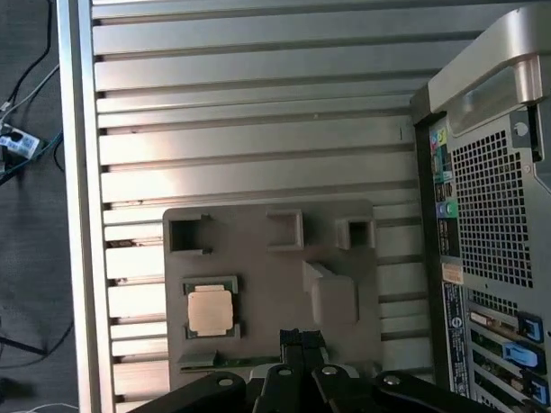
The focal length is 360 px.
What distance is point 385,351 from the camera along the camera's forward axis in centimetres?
36.9

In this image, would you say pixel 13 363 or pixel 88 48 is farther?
pixel 13 363

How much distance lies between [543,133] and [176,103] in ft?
1.059

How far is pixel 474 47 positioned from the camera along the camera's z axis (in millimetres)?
251

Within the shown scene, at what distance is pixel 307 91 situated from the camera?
15.01 inches

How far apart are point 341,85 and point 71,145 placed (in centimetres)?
29.2

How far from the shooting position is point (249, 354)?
14.19 inches

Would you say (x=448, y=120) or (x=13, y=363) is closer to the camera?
(x=448, y=120)

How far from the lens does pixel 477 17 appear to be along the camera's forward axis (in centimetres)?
38.7

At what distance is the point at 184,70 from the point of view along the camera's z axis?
14.96 inches

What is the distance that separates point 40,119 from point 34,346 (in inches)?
29.87

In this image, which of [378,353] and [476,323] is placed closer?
[476,323]

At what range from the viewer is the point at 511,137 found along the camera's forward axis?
233 mm

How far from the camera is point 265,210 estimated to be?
14.45 inches

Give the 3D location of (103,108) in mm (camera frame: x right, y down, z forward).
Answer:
(-182, -104, 377)

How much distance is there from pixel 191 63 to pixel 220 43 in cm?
3.8

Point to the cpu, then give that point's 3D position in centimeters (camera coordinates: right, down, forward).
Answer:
[212,310], at (-6.2, 10.2, 34.7)

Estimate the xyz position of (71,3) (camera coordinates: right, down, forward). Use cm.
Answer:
(-21.8, -21.8, 38.2)
